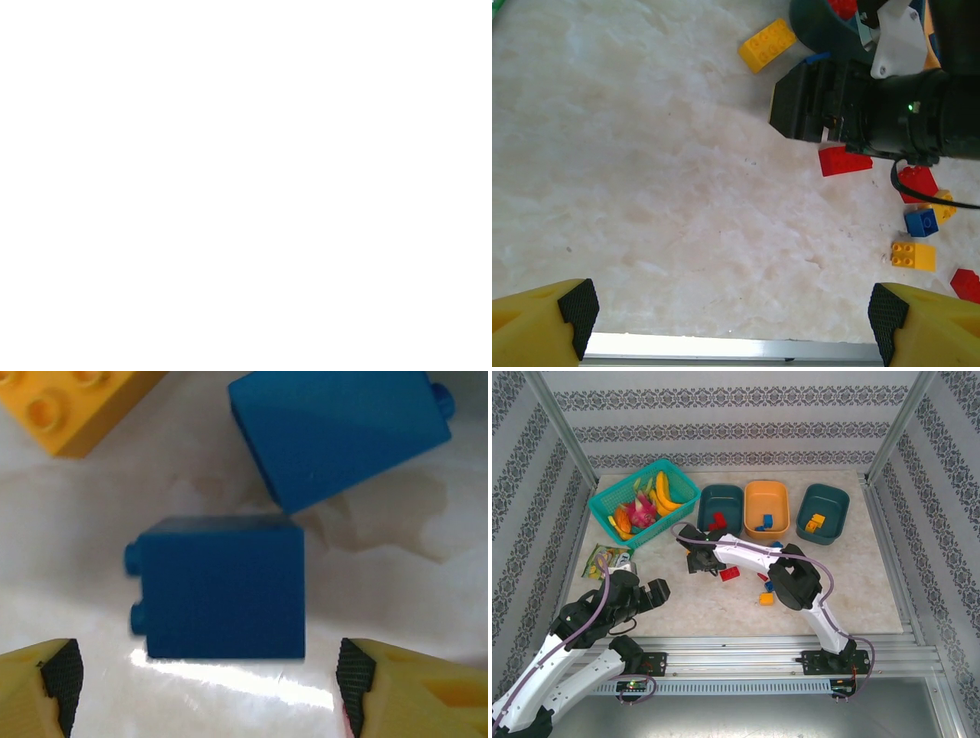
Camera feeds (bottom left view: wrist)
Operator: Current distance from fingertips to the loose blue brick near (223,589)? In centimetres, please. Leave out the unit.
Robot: 2.1
